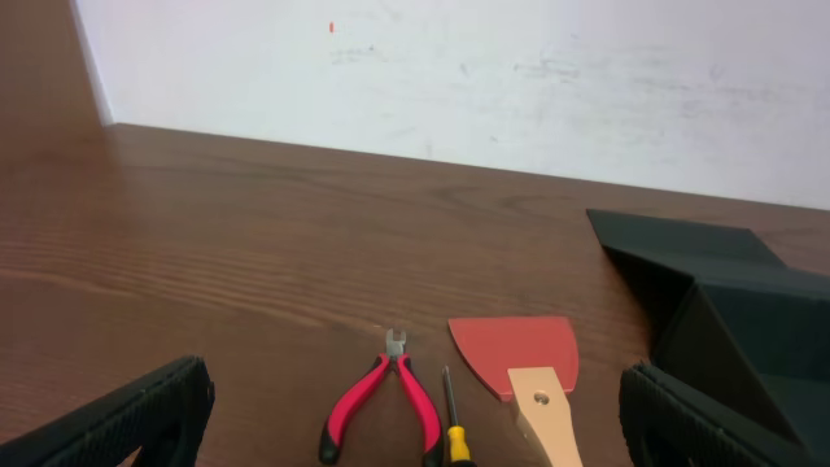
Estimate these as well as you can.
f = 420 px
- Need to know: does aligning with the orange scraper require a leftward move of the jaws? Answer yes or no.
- no
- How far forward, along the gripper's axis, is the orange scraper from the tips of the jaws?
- 165 millimeters
